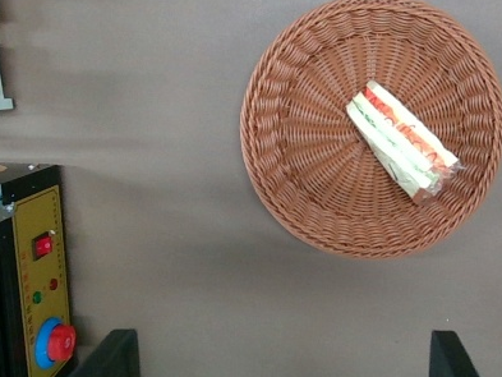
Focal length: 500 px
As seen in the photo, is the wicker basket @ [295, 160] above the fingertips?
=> Yes
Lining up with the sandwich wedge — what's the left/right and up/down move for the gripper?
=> Right 9.4 cm, up 3.4 cm
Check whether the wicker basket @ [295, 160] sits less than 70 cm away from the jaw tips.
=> Yes
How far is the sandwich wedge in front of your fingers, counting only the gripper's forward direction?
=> 35.8 cm
